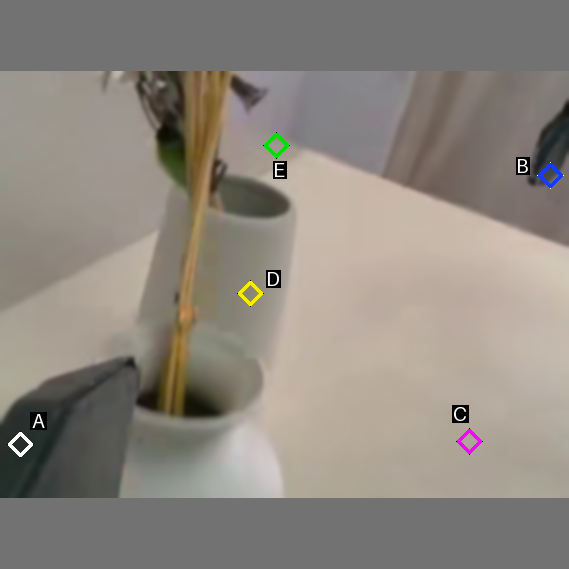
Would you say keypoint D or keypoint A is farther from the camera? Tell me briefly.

The more distant is keypoint D.

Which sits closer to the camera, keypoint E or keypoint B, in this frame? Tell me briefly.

That would be keypoint B.

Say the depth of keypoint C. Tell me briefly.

About 39.7 cm from the camera.

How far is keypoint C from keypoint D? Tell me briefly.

Straight line: 19.8 cm.

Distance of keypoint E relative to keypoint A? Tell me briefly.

About 80.9 cm apart.

